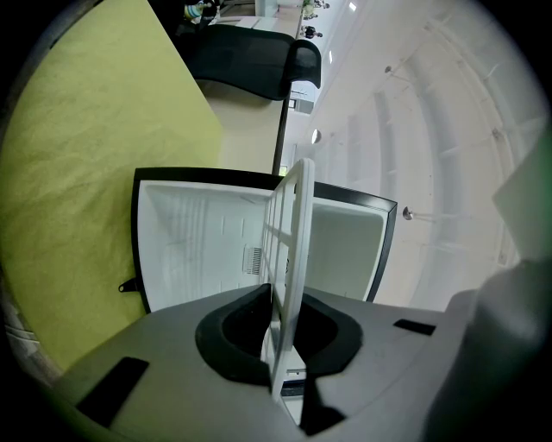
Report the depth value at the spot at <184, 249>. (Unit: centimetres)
~25.6 centimetres

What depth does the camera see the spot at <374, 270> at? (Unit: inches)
~7.4 inches

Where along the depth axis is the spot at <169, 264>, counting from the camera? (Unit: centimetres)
~22.8 centimetres

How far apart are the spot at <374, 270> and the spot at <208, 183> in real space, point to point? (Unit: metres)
~0.299 metres

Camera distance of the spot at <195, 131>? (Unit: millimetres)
~322 millimetres

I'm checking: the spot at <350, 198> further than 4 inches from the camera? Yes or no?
yes

